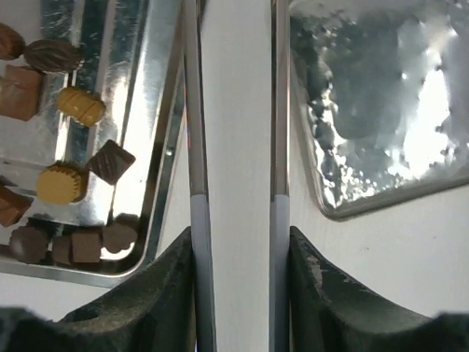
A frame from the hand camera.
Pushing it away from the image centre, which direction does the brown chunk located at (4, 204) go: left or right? Left.
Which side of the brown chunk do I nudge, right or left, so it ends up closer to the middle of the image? Left.
